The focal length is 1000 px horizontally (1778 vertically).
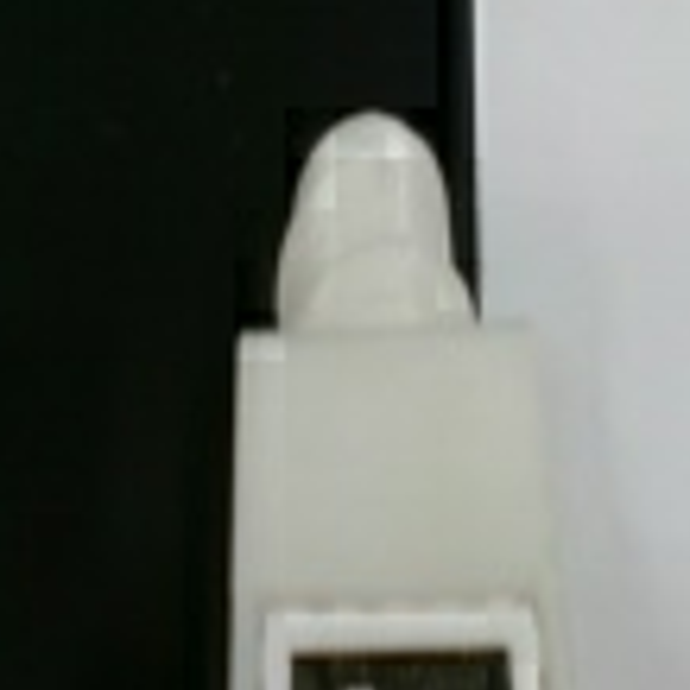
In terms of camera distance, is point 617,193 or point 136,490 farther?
point 617,193

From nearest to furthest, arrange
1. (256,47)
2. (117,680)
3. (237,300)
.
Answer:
(117,680) < (237,300) < (256,47)

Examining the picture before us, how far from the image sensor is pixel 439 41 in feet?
0.564

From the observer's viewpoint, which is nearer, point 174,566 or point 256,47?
point 174,566

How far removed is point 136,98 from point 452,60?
0.053 meters

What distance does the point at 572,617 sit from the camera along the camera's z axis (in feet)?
0.412

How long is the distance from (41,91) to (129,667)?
0.224 ft

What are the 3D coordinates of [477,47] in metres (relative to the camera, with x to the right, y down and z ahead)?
(0.022, -0.028, 0.171)

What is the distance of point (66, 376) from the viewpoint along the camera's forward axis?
143 mm

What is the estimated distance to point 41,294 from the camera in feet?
0.490

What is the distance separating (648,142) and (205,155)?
7.1 centimetres

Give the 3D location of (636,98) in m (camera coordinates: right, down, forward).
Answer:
(0.048, -0.023, 0.165)

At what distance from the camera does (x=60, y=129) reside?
164mm

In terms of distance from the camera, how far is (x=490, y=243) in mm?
152

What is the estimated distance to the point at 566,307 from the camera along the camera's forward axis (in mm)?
147

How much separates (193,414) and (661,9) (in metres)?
0.091

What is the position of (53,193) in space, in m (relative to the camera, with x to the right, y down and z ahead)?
(-0.046, -0.013, 0.158)

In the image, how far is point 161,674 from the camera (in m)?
0.123

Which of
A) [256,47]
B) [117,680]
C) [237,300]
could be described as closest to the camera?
[117,680]

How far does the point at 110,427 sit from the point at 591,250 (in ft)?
0.238

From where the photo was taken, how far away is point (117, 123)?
0.164 meters
